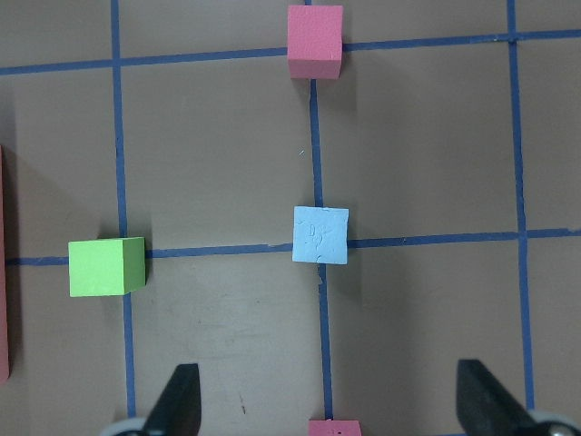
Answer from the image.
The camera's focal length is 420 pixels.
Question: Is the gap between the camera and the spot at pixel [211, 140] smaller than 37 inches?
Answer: Yes

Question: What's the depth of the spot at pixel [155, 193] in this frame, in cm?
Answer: 51.6 centimetres

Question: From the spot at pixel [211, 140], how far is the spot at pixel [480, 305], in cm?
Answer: 37.9 centimetres

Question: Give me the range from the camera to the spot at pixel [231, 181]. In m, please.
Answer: 0.514 metres

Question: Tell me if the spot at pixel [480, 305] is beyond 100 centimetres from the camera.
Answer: No

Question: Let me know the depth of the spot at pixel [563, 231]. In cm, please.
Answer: 49.9 centimetres

